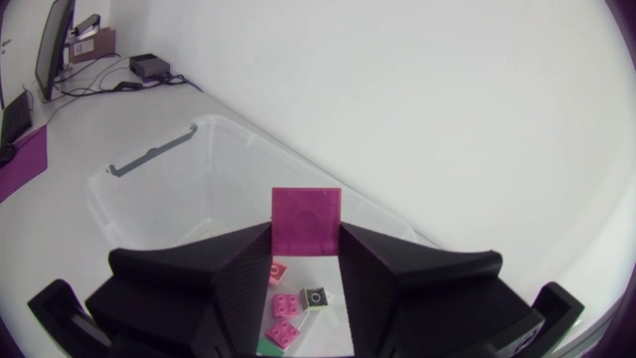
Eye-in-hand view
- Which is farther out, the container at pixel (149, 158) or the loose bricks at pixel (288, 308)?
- The loose bricks lies farther out.
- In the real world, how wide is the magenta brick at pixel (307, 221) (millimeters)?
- Somewhere near 31 millimeters.
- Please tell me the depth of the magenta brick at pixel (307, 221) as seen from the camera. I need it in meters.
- That's 0.099 meters.
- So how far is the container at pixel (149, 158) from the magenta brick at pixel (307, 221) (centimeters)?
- 20.2 centimeters
